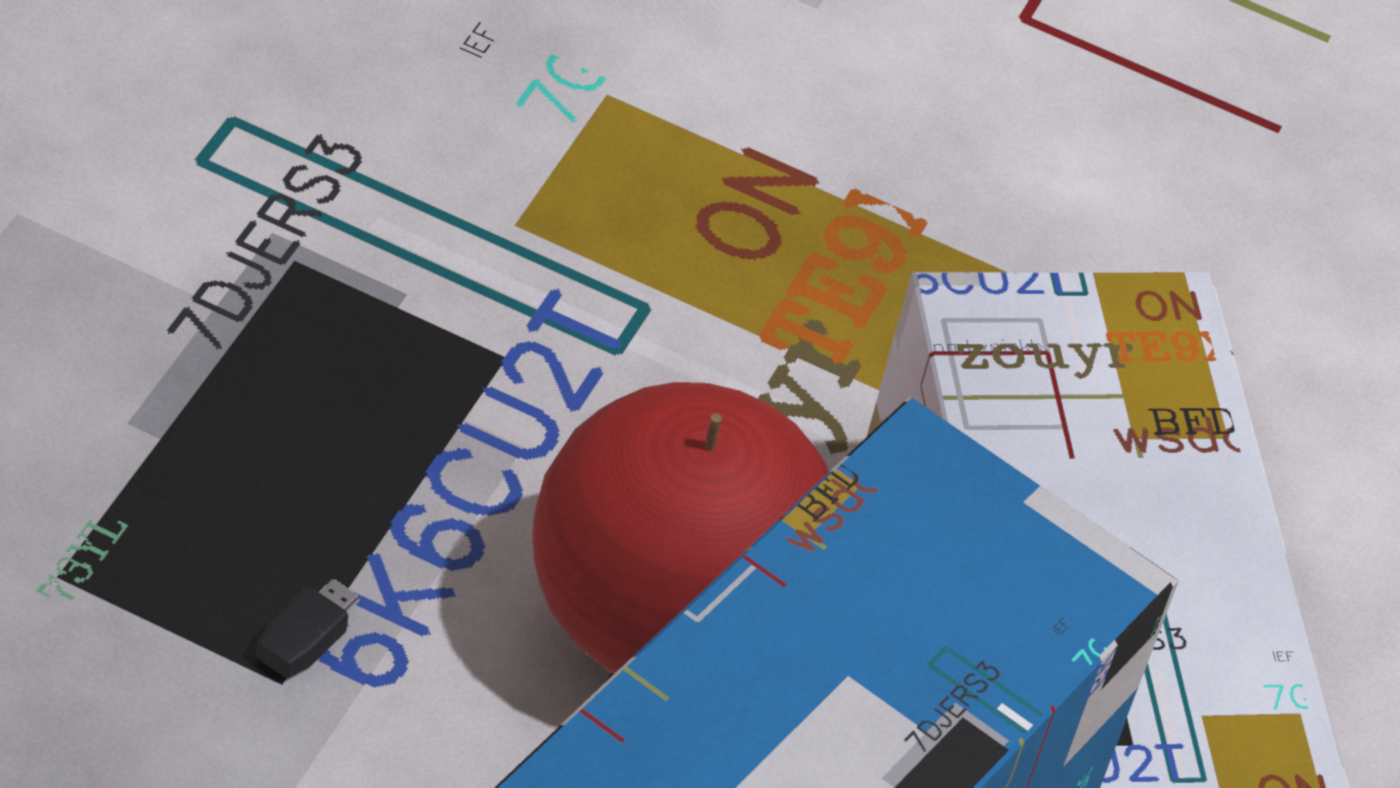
I want to know how far the plug seen at (x=306, y=628) is from the camera. 98.8 centimeters.
is the spot at (x=256, y=6) more distant from the lens than the spot at (x=1221, y=504) Yes.
Work out which of the spot at (x=951, y=18) and the spot at (x=994, y=438) is closer to the camera. The spot at (x=994, y=438).
What is the depth value of the spot at (x=875, y=245)? 110.0 centimeters.
I'd like the distance from the camera to the spot at (x=464, y=349). 105.8 centimeters.
For this image, determine the depth of the spot at (x=1175, y=625). 93.8 centimeters.
